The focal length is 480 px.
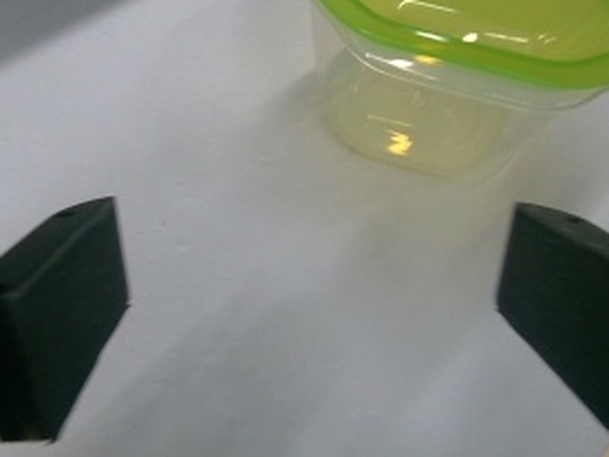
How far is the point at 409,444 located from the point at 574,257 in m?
0.070

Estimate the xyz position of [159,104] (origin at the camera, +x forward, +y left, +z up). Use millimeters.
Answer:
(172, 53, 45)

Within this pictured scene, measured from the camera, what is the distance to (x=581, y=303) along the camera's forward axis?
0.263 feet

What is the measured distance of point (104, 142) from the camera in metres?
0.162

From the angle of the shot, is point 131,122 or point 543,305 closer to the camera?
point 543,305

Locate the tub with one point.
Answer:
(475,62)

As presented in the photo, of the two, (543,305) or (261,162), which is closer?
(543,305)

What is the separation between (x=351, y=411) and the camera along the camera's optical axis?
0.417 ft

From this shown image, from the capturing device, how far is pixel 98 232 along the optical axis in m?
0.088

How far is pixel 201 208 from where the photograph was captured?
0.502 feet

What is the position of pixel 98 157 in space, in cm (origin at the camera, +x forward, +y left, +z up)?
(15.9, 7.0, 2.4)

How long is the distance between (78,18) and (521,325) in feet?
0.636

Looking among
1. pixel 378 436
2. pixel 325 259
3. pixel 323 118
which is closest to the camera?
pixel 378 436

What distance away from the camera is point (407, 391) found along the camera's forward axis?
131 mm

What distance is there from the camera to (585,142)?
0.183 meters

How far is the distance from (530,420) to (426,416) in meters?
0.029

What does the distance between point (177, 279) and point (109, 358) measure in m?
0.029

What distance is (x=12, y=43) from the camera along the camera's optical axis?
7.09 inches
